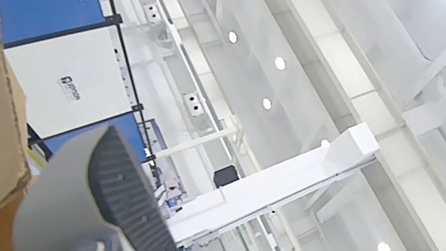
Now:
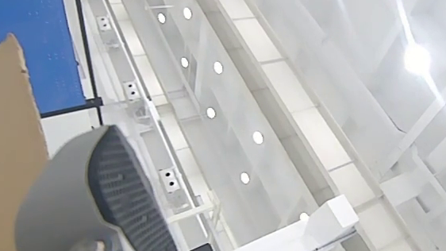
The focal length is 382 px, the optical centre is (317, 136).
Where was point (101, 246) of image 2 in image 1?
on the gripper
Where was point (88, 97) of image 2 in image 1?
[107, 14]
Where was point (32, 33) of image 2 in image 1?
out of view
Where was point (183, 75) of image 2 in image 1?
out of view
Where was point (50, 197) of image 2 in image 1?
moved
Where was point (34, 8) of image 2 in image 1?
out of view
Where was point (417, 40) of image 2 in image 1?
out of view
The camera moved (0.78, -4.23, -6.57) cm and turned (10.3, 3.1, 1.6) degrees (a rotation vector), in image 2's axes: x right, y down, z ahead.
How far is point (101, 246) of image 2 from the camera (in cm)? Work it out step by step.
Same point in image 1: it moves with the camera, so can't triangulate
Depth by eye ≈ 7.7 cm
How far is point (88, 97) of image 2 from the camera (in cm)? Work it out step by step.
Same point in image 1: (107, 14)
Lens distortion: too large to triangulate
Depth by eye ≈ 294.9 cm
